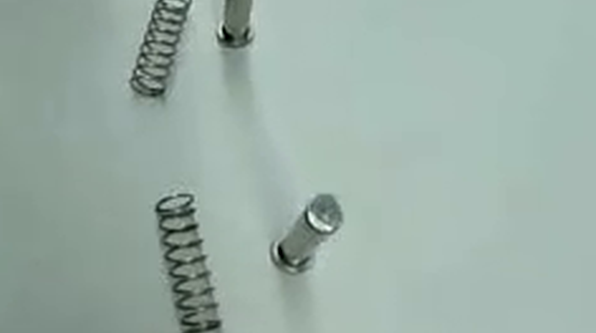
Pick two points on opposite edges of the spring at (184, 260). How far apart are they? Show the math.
Actual span ≈ 5.5 cm
Endpoints: (170, 194), (201, 332)
Span in pixels = √((201 - 170)² + (332 - 194)²) = 141 px
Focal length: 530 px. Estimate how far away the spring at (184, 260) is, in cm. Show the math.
Distance = focal length · actual span / span in pixels = 530 · 5.5 / 141 = 20.7 cm
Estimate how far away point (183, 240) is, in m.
0.20
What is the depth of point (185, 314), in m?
0.20
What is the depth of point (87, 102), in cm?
22.1
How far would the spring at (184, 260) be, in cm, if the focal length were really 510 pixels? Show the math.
Distance = focal length · actual span / span in pixels = 510 · 5.5 / 141 = 19.9 cm
